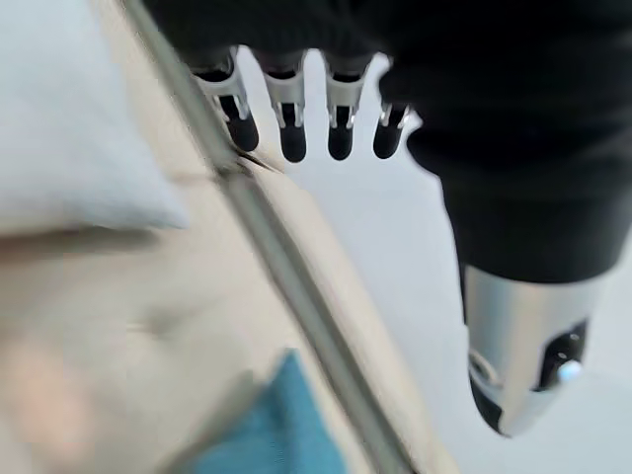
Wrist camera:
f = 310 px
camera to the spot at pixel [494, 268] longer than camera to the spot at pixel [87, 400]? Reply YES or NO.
NO

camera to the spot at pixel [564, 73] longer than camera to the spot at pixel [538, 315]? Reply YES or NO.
NO

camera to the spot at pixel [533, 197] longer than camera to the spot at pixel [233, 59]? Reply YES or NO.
NO

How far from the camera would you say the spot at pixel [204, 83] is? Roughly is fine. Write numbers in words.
twelve centimetres

